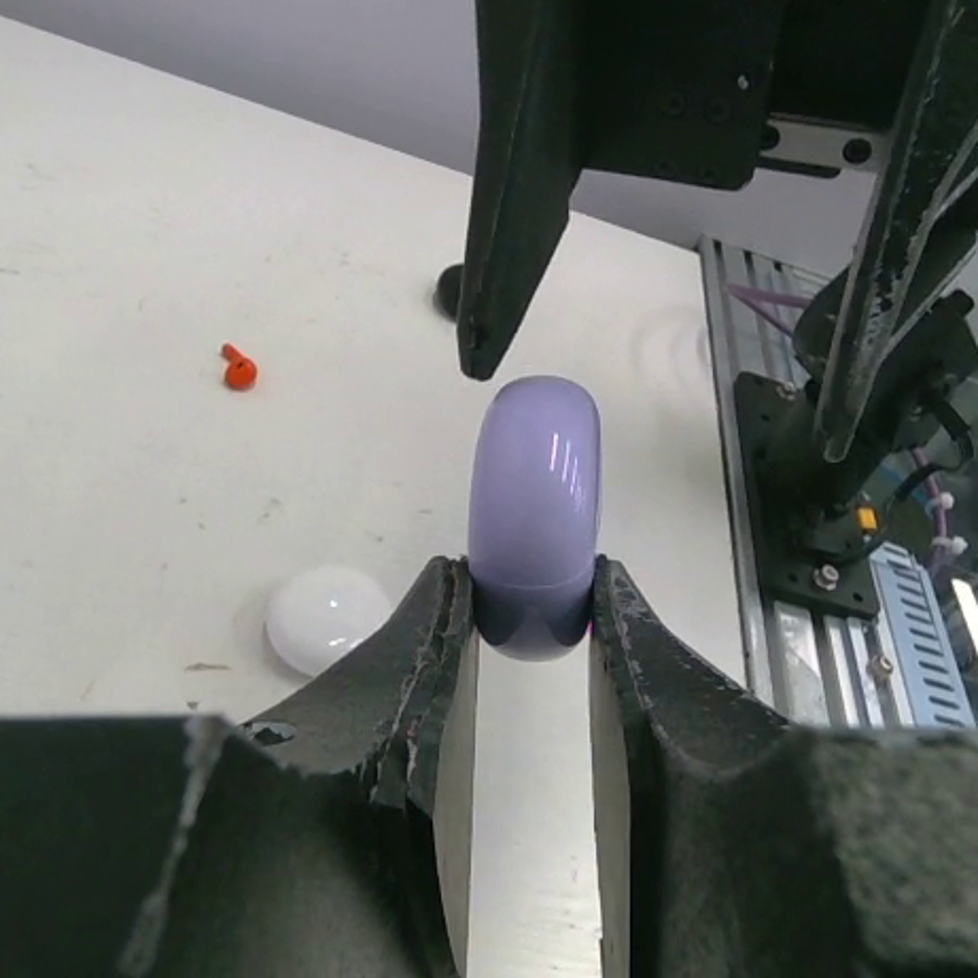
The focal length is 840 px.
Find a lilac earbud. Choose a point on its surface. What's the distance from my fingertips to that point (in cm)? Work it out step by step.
Where the fingertips would meet: pixel (535, 578), depth ~ 14.9 cm
Lilac earbud: pixel (537, 459), depth ~ 12.6 cm
Forward = object depth - fingertip depth = 12.6 - 14.9 = -2.3 cm
Right of the fingertips ~ 0.0 cm
Down from the fingertips ~ -2.1 cm
Total distance = sqrt(forward**2 + right**2 + down**2) = sqrt((-2.3)**2 + 0.0**2 + (-2.1)**2) = 3.1 cm
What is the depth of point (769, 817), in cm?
3.8
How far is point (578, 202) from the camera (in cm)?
72.8
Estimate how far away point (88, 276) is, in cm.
45.4
